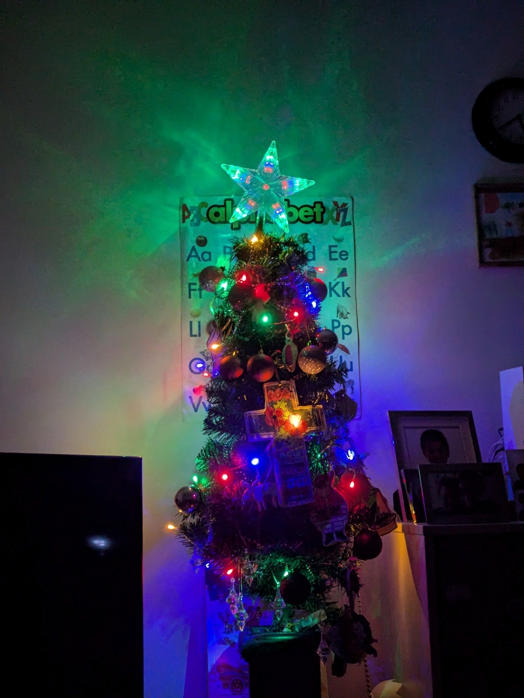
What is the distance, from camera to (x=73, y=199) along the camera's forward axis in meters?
2.33

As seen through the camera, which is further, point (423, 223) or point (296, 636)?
point (423, 223)

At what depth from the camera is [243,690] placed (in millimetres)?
1905

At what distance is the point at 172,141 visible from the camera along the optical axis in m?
2.37

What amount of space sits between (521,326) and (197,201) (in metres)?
1.37

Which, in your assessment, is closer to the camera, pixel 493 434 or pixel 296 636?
pixel 296 636

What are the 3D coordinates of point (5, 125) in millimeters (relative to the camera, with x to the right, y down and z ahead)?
(-1007, -878, 2344)

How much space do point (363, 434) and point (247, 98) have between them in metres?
1.40

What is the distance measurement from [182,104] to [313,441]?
1451 millimetres

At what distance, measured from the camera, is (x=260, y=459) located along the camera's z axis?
1766mm

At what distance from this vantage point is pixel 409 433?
6.86ft

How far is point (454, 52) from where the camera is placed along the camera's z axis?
8.04ft

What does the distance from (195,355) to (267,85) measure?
112 centimetres

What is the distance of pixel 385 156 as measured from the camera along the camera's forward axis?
95.0 inches

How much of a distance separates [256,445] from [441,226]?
4.06 ft

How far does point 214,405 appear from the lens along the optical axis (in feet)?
6.32

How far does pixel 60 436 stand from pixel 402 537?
127cm

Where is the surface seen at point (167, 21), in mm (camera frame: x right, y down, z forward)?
(-379, -1309, 2387)

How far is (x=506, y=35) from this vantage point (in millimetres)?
2463

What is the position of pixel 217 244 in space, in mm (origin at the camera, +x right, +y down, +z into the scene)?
(-171, -407, 2316)
